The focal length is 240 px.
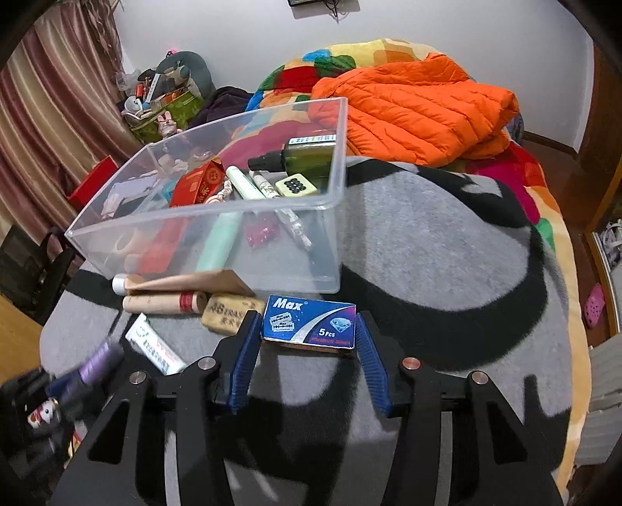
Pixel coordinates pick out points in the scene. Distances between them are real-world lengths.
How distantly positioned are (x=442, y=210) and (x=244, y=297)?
0.15 meters

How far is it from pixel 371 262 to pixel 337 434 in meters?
0.11

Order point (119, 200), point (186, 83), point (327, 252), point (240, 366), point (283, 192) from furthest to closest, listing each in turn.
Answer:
point (186, 83)
point (119, 200)
point (283, 192)
point (327, 252)
point (240, 366)

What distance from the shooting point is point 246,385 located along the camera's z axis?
80 millimetres

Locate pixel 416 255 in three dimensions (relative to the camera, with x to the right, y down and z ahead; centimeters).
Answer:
(7.3, -0.2, 14.7)

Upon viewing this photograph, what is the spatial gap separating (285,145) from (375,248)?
0.399 feet

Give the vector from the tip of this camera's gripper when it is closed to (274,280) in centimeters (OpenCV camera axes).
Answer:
(-1.9, -2.4, 1.1)

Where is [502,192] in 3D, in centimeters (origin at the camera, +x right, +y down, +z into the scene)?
(19.2, -6.5, 17.0)

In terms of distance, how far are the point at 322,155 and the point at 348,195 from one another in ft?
0.14

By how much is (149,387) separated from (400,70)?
627 mm

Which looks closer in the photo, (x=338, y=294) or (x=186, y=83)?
(x=338, y=294)

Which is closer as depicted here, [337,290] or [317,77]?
[337,290]

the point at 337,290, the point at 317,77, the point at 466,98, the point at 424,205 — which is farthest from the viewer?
the point at 317,77

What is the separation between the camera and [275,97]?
0.62 meters

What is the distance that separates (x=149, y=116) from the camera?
4.104 ft

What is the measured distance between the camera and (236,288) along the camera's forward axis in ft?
0.46

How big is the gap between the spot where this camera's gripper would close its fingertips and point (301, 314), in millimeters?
11

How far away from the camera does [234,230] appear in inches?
4.21

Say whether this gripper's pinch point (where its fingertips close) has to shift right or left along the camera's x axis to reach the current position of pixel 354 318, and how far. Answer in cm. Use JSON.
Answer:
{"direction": "right", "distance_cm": 2.4}

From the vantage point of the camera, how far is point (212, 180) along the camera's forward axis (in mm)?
218

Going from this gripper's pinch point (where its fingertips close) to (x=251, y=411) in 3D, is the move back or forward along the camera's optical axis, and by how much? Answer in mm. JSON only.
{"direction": "back", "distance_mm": 24}

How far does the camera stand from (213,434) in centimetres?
4.8

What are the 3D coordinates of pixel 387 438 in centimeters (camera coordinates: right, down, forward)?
(3.9, 8.6, 8.6)

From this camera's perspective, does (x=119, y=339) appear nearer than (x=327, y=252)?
No

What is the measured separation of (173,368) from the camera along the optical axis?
11.3 centimetres

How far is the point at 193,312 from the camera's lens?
0.15 metres
